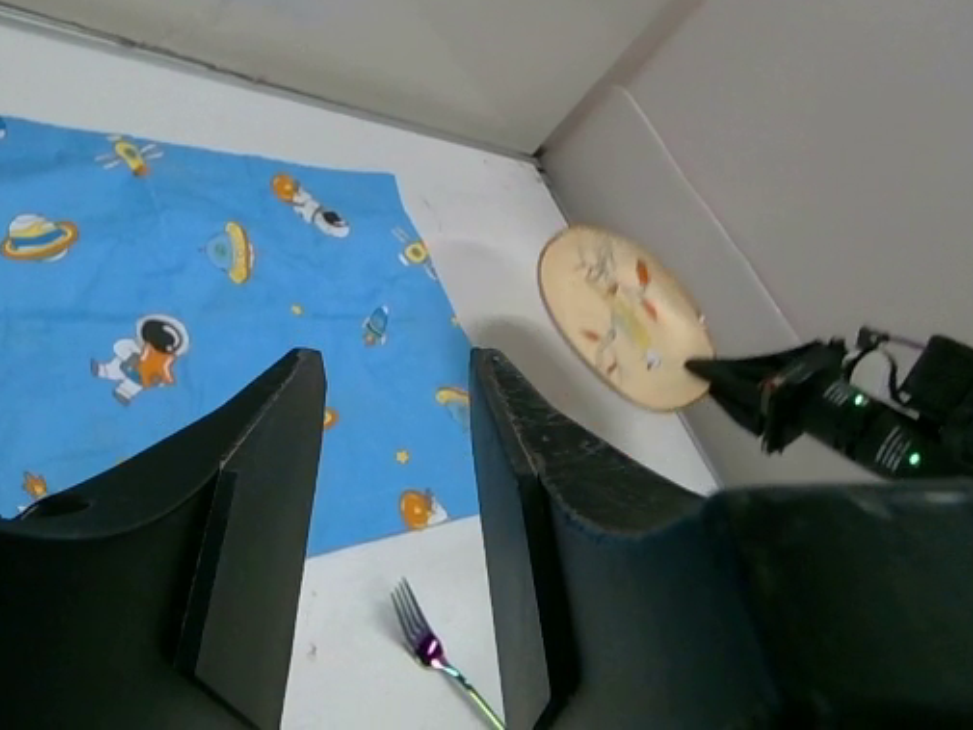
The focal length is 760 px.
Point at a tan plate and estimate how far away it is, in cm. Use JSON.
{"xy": [619, 307], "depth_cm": 71.3}
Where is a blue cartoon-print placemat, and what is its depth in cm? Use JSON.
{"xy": [33, 297], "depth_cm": 46.6}
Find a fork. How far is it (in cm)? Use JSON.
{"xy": [426, 648], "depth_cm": 48.5}
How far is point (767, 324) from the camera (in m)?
0.86
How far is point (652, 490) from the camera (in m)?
0.08
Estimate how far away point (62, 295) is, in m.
0.48
